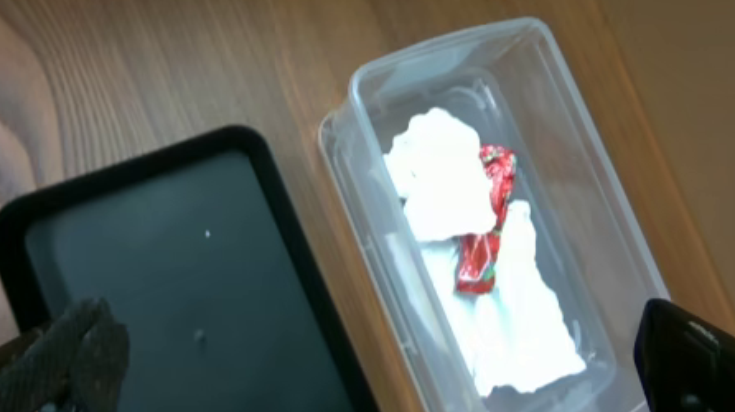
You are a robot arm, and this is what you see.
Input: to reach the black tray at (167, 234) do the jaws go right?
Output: no
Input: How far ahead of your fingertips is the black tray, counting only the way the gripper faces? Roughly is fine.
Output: 26 cm
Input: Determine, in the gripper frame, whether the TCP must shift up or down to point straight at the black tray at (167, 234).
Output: down
